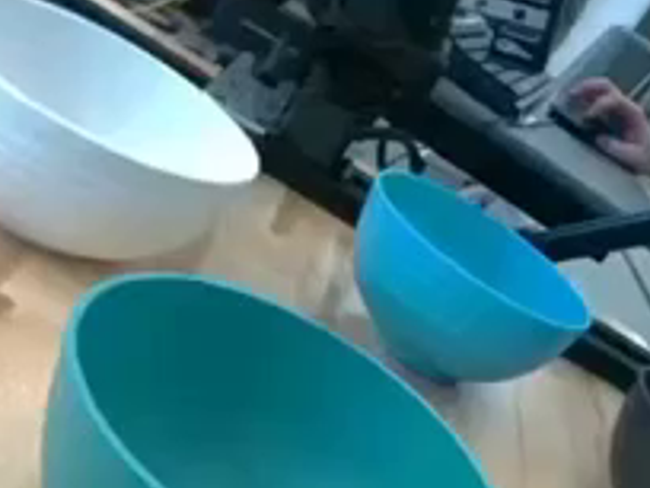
### The point at <355, 84> is it farther from camera than the point at <272, 339>?
[1] Yes
[2] No
1

### Quick one: depth of the point at <403, 68>?
[1] 74.4 cm
[2] 29.7 cm
[3] 117.8 cm
[4] 47.0 cm
1

### Tell me the distance between the camera and the point at <361, 397>.
[1] 42.2 cm
[2] 79.1 cm
1

### Please tell me whether the point at <68, 157> or the point at <387, 46> is farther from the camera.
[1] the point at <387, 46>
[2] the point at <68, 157>
1

### Work out how far the point at <412, 27> is from the camera's viewpoint.
[1] 159.1 cm
[2] 72.4 cm
2

